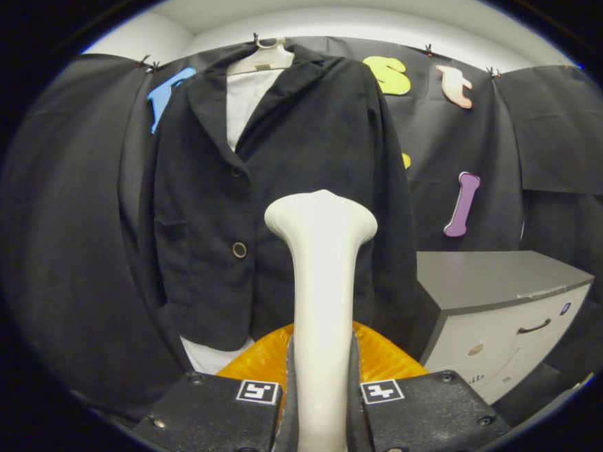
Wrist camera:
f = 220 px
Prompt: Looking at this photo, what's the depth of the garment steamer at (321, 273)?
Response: 0.125m, roughly.

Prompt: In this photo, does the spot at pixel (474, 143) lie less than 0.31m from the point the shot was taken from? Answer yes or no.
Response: No.

